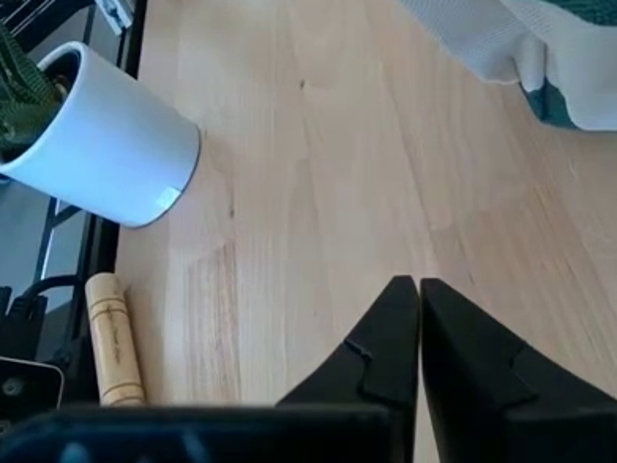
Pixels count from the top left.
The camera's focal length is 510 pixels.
Compare the depth of pixel column 221, row 380 and pixel column 207, row 452; which is closer to the camera?
Pixel column 207, row 452

What's the camera's distance to pixel column 417, row 155? No need to be exact.
20 cm

In this picture, how far from the camera is pixel column 163, row 285? No need to be exact.
27 cm

distance from camera to pixel column 267, row 378? No need to be exact.
20 cm

Need depth of pixel column 382, row 103 from the camera. No need to be exact.
22 cm

What's the z-distance of pixel column 341, row 305 from the camera? No need to be exact.
20 cm

